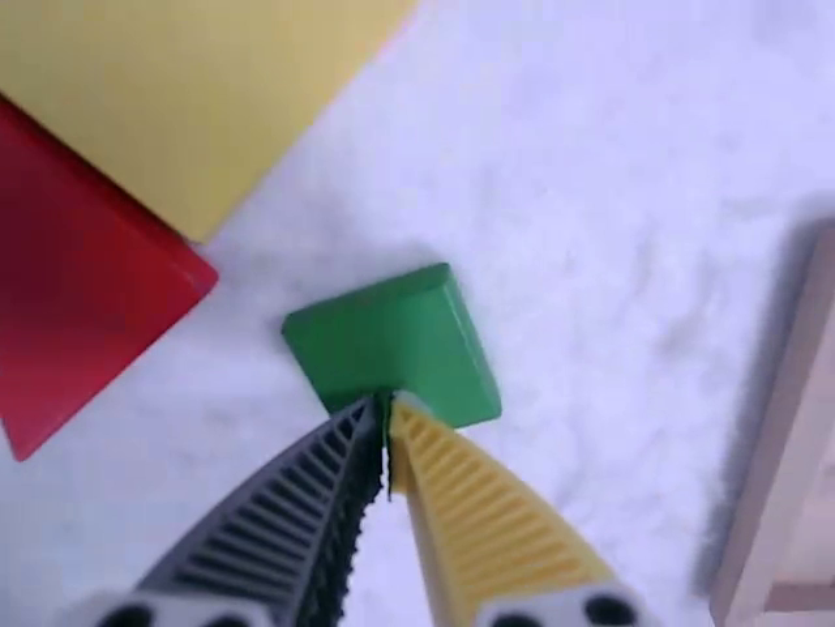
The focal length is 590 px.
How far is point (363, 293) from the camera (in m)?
0.12
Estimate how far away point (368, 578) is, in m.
0.17
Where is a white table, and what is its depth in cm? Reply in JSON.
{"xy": [587, 169], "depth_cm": 10.8}
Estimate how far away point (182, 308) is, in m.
0.11
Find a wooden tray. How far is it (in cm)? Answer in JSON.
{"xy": [783, 433], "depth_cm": 12.8}
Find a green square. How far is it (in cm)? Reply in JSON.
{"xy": [393, 344], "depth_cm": 11.9}
